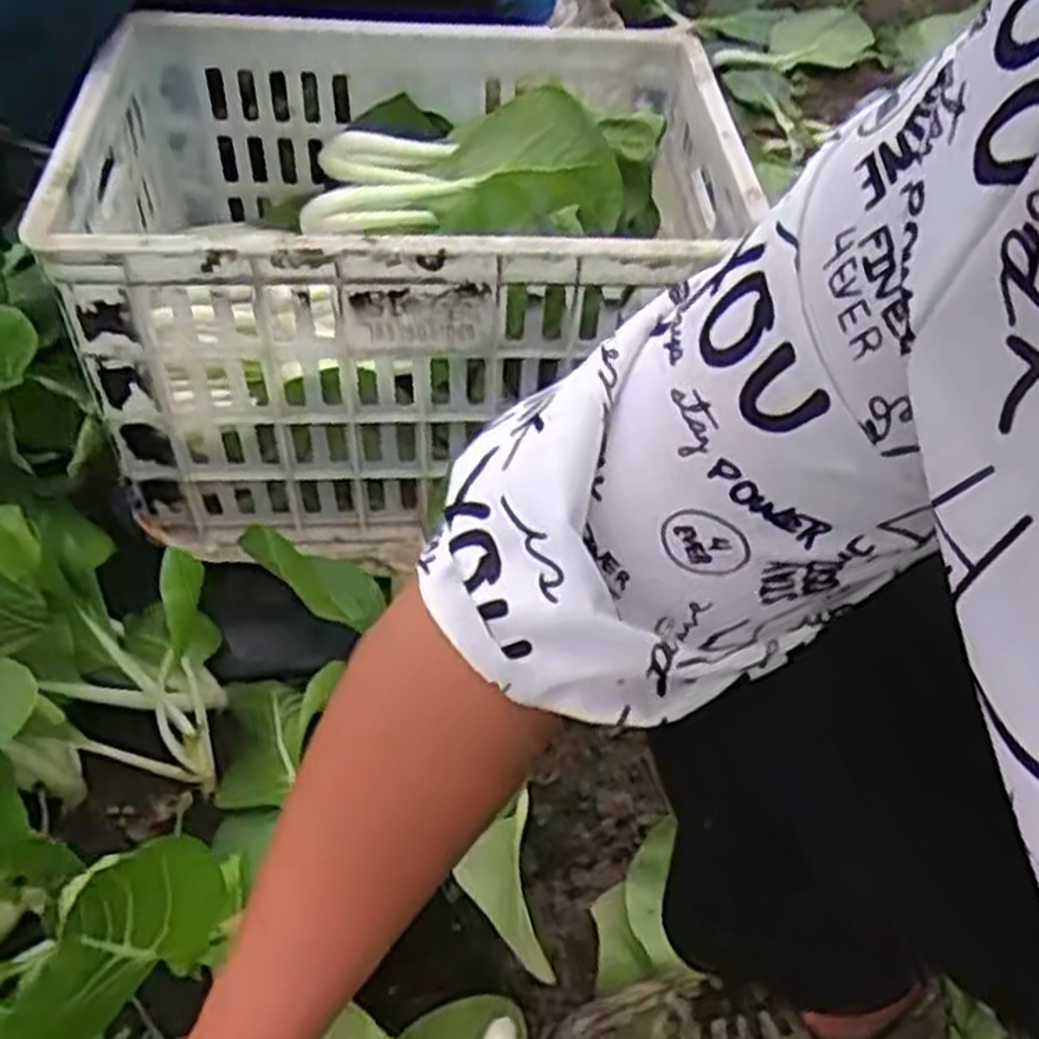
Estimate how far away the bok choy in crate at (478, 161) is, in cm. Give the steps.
Opposite edges: (318, 157), (655, 157)
Real size ≈ 28.4 cm
Size in the image = 655 − 318 = 337 px
Focal length ≈ 1010 px
Distance from the camera = focal length × real size ÷ size in the image = 1010 × 28.4 ÷ 337 = 85.1 cm
